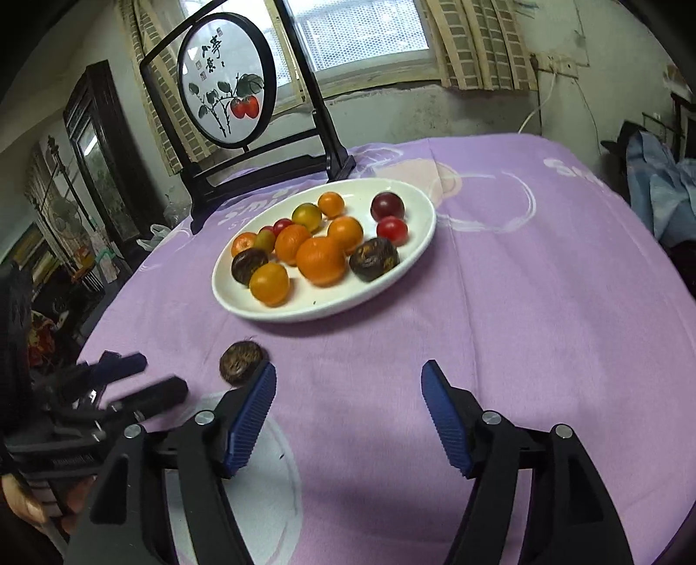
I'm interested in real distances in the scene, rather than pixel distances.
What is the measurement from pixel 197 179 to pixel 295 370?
20.97 inches

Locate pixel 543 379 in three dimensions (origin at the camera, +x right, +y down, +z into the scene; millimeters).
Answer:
(126, 54, 135)

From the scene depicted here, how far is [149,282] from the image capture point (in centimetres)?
40.5

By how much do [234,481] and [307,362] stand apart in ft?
0.368

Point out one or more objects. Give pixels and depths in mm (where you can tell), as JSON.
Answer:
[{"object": "round fruit painting", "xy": [226, 87], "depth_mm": 331}, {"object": "clear round plate", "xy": [319, 295]}]

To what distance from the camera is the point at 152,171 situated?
1.168 m

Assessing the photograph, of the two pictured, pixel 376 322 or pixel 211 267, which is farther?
pixel 211 267

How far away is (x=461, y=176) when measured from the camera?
0.327m

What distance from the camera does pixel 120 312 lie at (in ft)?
1.211

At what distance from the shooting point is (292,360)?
210 millimetres

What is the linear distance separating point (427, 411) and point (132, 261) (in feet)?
6.877

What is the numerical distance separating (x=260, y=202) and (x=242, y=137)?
5.48 inches

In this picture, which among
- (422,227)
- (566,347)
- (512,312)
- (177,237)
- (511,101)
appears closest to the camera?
(566,347)

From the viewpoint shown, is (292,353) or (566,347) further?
(292,353)

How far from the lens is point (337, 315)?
0.757 ft

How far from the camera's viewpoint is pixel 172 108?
2.591 ft

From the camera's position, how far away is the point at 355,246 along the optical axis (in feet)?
0.857

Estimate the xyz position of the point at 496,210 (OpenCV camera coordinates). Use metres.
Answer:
(0.165, -0.097, 0.258)
